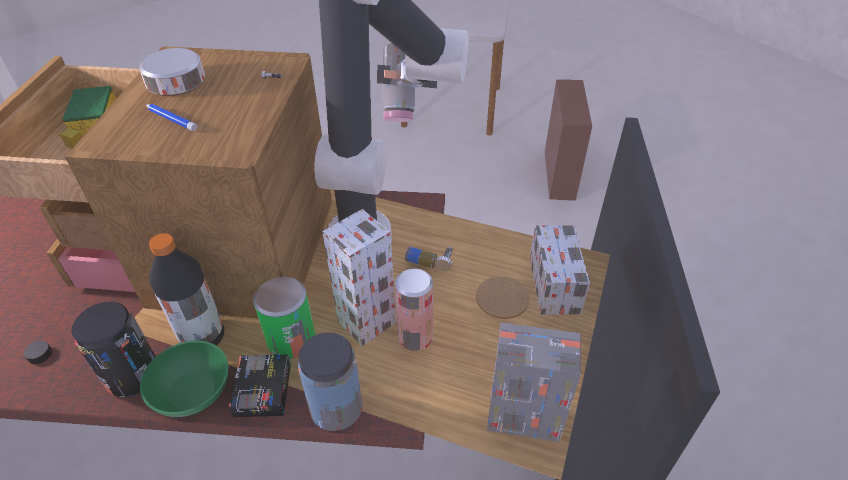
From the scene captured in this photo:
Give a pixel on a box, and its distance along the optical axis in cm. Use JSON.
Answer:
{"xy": [558, 270], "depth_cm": 93.1}

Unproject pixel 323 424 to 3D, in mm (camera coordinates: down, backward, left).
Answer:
(248, -813, 135)

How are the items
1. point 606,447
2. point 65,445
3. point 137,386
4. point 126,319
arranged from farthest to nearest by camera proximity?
point 65,445 → point 606,447 → point 137,386 → point 126,319

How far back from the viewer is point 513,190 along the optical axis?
2373 mm

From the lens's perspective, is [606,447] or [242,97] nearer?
[242,97]

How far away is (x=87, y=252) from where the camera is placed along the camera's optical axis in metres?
1.011

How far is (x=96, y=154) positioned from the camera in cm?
77.2

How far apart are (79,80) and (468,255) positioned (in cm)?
71.7

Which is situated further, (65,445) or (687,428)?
(65,445)

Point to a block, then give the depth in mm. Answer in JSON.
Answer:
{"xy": [71, 137], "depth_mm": 923}

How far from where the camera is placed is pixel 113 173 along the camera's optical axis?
0.780 meters

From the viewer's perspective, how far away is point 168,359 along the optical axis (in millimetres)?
881

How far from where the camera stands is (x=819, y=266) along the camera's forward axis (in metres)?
2.074

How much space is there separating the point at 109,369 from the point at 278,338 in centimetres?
22.3

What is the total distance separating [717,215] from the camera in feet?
7.419

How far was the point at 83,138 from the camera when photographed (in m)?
0.798

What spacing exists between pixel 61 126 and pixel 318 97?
1951 millimetres

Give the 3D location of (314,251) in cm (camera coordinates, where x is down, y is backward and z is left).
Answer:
(2.0, -106.6, 19.3)

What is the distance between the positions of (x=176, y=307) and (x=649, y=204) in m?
0.692
